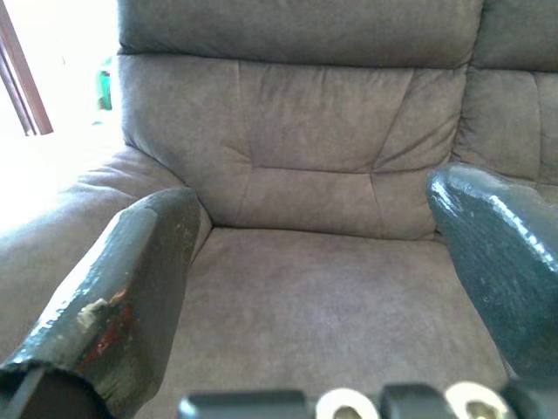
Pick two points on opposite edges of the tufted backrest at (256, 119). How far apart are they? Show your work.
True size ≈ 63.4 cm
Edges: (123, 119), (459, 119)
Apparent size = 459 - 123 = 336 px
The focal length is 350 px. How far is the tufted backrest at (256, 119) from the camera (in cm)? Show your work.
Distance from the camera = focal length * true size / apparent size = 350 * 63.4 / 336 = 66.0 cm
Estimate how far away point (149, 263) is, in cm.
6.5
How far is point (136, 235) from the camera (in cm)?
6.6
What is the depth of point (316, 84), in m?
0.63
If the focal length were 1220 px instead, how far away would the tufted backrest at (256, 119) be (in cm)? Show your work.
Distance from the camera = focal length * true size / apparent size = 1220 * 63.4 / 336 = 230.2 cm
